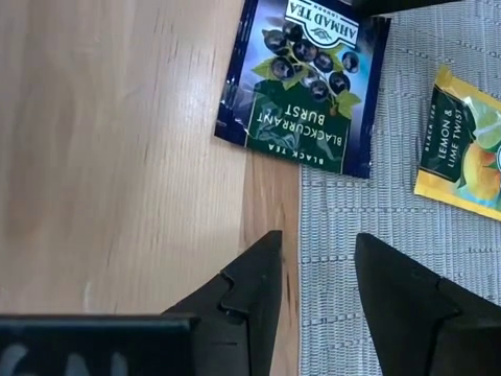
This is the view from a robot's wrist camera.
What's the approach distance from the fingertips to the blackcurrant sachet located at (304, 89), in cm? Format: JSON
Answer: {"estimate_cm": 4.2}
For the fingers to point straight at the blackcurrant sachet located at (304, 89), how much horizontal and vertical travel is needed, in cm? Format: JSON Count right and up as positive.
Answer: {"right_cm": -0.7, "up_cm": 4.8}
